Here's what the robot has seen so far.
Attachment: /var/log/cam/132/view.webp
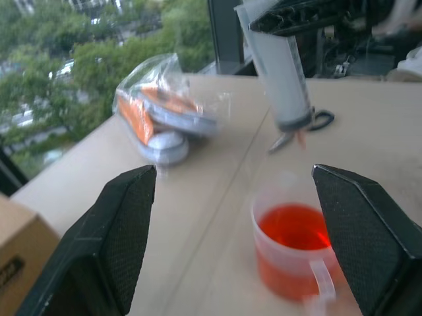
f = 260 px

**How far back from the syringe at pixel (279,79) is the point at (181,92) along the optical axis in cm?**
About 21.6cm.

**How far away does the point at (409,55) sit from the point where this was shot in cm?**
About 90.7cm.

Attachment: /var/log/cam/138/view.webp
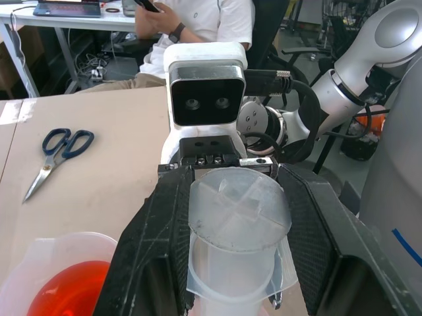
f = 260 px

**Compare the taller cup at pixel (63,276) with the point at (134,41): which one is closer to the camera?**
The taller cup at pixel (63,276).

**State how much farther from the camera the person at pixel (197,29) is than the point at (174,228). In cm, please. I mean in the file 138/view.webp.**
About 89.2cm.

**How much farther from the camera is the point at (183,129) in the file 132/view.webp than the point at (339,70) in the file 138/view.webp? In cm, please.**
16.0cm.

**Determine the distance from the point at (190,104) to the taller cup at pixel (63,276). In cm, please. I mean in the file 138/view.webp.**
About 20.2cm.

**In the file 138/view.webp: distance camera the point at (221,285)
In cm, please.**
About 10.5cm.

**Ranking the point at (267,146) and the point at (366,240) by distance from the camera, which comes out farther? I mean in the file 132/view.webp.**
The point at (267,146).

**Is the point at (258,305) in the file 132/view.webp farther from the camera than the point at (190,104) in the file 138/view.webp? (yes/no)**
Yes.

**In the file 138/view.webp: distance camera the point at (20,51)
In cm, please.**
About 121.4cm.

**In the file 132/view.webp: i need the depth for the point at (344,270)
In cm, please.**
About 8.0cm.

